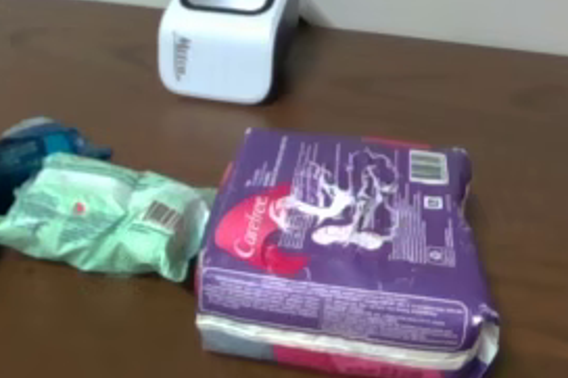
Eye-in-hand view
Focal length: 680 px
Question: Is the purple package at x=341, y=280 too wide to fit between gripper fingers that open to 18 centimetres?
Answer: No.

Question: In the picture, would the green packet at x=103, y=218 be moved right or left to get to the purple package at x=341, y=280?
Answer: right

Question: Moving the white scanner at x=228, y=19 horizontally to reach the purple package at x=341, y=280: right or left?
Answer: right

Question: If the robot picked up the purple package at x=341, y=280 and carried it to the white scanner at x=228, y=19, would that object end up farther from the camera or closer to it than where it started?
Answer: farther

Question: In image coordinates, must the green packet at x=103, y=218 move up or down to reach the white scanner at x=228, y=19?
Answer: up

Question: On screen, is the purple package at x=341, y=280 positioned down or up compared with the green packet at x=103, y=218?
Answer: down

